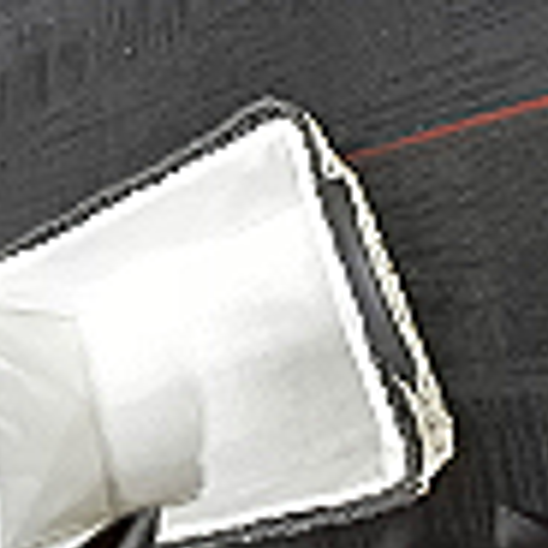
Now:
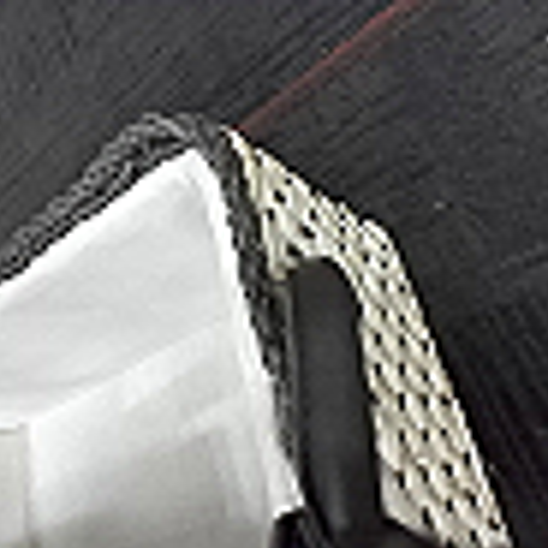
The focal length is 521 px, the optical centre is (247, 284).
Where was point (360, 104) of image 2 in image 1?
[436, 185]
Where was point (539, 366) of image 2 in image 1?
[521, 455]
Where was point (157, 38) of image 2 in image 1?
[267, 55]
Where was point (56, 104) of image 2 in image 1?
[147, 75]
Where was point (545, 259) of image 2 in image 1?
out of view
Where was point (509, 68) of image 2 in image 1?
out of view
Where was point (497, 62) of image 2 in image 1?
out of view
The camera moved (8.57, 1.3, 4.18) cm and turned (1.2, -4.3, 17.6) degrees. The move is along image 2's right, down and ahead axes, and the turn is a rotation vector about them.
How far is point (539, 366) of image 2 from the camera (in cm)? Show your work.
Same point in image 1: (521, 455)
Lens distortion: small
With the camera's turn undone = (521, 455) rotated by (-1.2, 4.3, -17.6) degrees = (618, 373)
Parallax in x = 618 - 539 = 79 px
Pixels from centre = 618 - 247 = 371 px
Depth = (focal length · move right - pixels from centre · move ahead) / parallax = (521 · 8.57 - 371 · 4.18) / 79 = (4464.97 - 1550.78) / 79 = 2914.19 / 79 = 36.9 cm
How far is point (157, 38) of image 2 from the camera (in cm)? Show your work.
Same point in image 1: (267, 55)
Lens distortion: small
With the camera's turn undone = (267, 55) rotated by (-1.2, 4.3, -17.6) degrees = (237, 66)
Parallax in x = 237 - 157 = 80 px
Pixels from centre = 237 - 247 = -10 px
Depth = (focal length · move right - pixels from centre · move ahead) / parallax = (521 · 8.57 - (-10) · 4.18) / 80 = (4464.97 - (-41.8)) / 80 = 4506.77 / 80 = 56.3 cm
